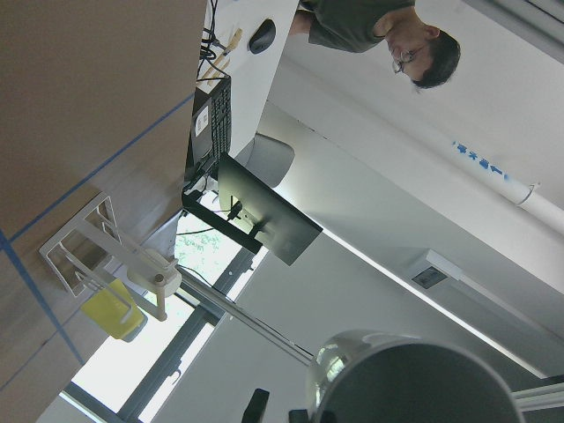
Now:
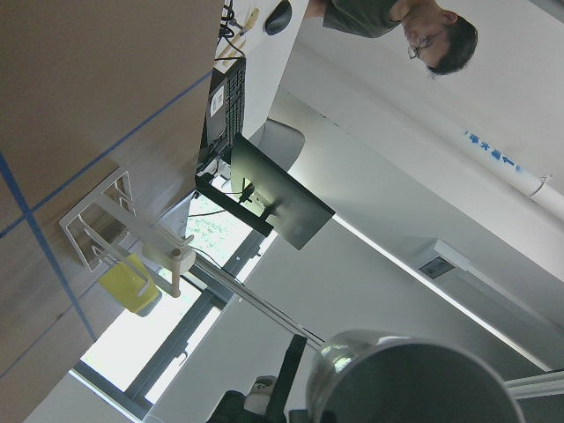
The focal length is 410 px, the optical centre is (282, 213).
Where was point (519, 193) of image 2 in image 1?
[508, 201]
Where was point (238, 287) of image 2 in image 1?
[229, 306]
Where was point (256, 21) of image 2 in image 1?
[239, 41]
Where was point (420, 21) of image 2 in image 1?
[404, 36]
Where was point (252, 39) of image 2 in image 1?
[236, 58]
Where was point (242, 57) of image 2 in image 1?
[226, 77]
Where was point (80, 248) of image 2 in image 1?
[63, 275]
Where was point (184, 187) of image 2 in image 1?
[170, 207]
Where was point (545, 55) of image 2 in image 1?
[527, 65]
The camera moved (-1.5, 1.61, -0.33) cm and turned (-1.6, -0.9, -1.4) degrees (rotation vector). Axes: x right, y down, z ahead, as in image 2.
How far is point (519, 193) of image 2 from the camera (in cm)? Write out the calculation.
In image 1: (508, 201)
Lens distortion: small
Without the rotation = (508, 201) rotated by (1.6, 0.9, 1.4) degrees = (517, 195)
Parallax in x = 517 − 519 = -2 px, too small to triangulate
Depth by eye ≈ 243.1 cm
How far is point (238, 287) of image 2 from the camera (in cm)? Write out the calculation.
In image 1: (229, 306)
Lens distortion: small
Without the rotation = (229, 306) rotated by (1.6, 0.9, 1.4) degrees = (234, 293)
Parallax in y = 293 − 287 = 6 px, too small to triangulate
Depth by eye ≈ 136.2 cm
